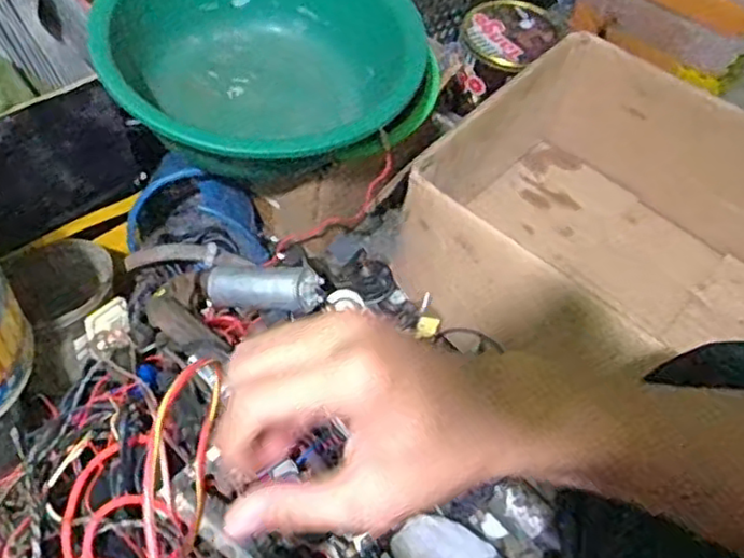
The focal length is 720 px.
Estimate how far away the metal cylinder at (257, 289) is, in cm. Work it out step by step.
Edge pixels: (203, 287), (325, 292)
True span: about 14.5 cm
Span in the image = sqrt((325 - 203)^2 + (292 - 287)^2) = 122 px
Depth = focal length * true span / span in the image = 720 * 14.5 / 122 = 85.6 cm
